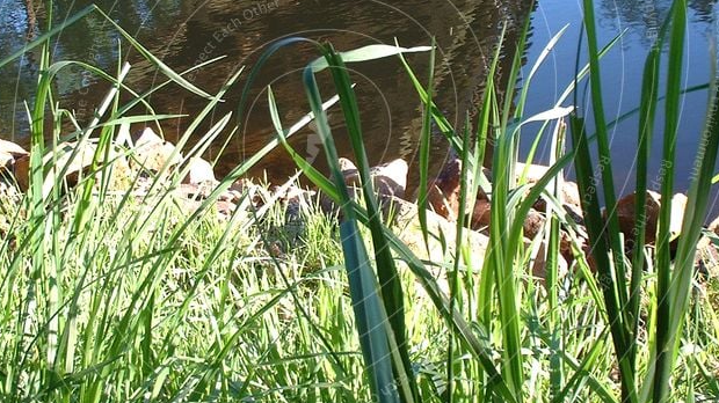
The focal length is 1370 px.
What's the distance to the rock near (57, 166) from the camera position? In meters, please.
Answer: 4.15 m.
